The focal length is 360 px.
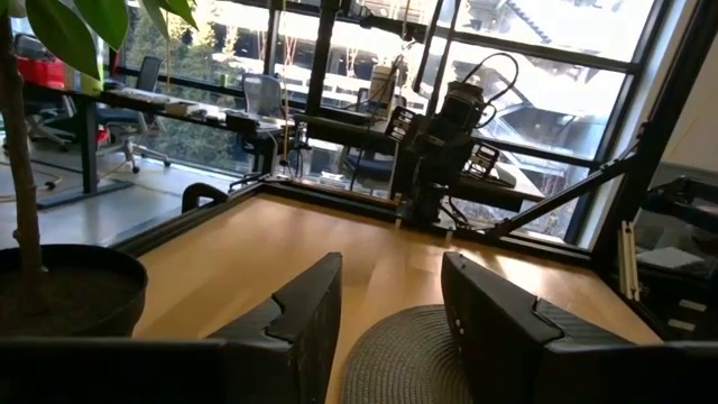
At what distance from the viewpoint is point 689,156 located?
180.7cm

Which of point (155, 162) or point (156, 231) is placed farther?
point (155, 162)

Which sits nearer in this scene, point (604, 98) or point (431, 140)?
point (431, 140)

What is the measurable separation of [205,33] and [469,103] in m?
3.27

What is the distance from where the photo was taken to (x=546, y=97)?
2991mm

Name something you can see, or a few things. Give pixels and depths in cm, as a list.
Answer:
- pot [67, 294]: 24.2 cm

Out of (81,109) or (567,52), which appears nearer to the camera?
(81,109)

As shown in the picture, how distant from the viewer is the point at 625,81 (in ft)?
9.55

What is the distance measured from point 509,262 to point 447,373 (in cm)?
38.7

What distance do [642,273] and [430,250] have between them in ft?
1.56

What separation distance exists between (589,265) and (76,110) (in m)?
3.08

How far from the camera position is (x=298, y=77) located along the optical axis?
10.104 ft

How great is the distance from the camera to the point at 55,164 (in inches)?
111.73

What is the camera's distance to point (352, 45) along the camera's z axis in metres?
2.66

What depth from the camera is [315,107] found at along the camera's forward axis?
115.0 cm

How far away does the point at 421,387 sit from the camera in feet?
1.09

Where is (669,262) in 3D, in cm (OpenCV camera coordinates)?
(68.6, 12.6, 80.3)

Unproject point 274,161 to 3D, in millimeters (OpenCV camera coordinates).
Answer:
(-521, -265, 2151)
